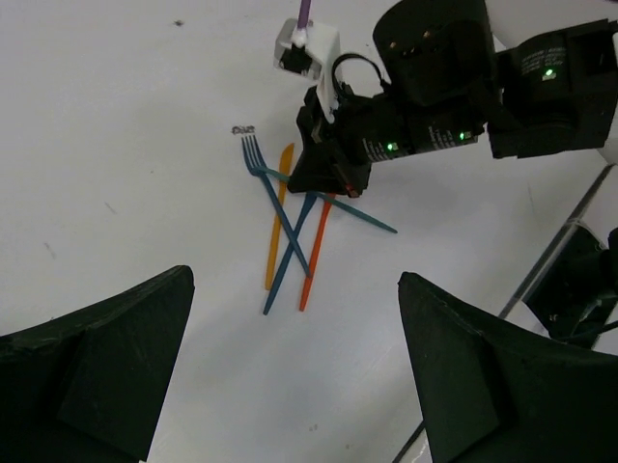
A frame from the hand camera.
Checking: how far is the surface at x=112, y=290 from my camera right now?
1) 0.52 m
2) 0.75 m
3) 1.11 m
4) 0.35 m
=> 4
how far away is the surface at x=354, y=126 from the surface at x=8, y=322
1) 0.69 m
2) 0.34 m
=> 2
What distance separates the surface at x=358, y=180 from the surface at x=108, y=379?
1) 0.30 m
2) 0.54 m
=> 1
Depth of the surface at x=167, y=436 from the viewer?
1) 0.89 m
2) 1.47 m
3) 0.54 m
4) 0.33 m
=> 4
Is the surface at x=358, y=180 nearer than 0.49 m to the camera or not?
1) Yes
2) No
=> 1
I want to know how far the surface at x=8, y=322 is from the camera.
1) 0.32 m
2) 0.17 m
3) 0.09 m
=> 1
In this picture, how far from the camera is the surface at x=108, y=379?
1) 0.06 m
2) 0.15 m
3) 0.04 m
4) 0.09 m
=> 4
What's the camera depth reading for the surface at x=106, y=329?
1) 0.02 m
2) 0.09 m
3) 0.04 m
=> 2
